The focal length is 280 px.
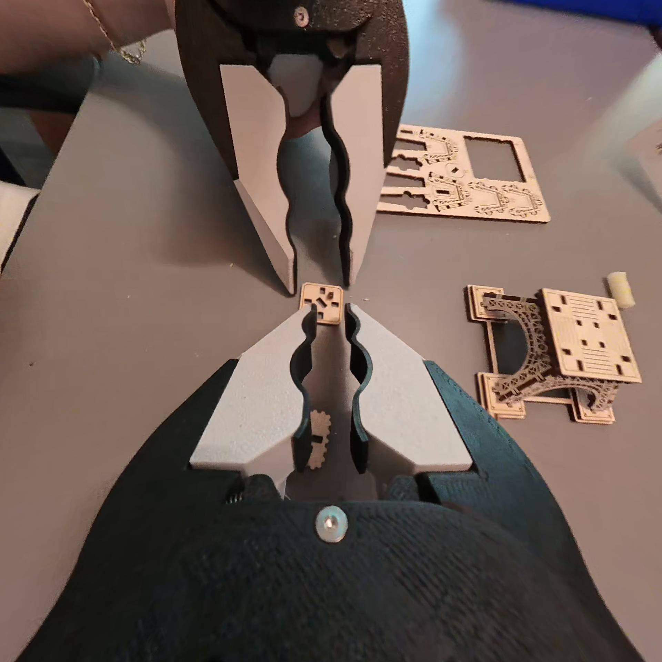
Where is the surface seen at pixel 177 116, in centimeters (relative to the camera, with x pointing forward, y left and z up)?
(20.2, 11.2, 15.6)

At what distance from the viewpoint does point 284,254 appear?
0.148 m

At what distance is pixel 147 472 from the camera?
0.061 meters

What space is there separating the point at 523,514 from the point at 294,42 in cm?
17.7

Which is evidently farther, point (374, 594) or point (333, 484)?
point (333, 484)

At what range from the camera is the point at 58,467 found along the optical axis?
0.411ft

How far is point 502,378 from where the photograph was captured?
16.4cm

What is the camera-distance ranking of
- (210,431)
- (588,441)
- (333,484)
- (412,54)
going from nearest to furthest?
(210,431) < (333,484) < (588,441) < (412,54)

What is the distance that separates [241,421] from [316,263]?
126 mm

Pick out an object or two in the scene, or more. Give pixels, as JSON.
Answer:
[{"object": "plate", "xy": [321, 302]}]

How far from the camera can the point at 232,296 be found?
0.537 feet

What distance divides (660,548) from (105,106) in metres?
0.437

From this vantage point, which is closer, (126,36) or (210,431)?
(210,431)

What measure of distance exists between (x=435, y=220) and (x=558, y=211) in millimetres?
110

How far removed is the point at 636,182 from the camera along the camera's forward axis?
9.87 inches

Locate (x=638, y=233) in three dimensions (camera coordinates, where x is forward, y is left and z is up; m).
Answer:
(0.229, -0.254, 0.080)

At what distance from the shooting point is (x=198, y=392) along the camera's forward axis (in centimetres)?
8.1

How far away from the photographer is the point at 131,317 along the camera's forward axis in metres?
0.151
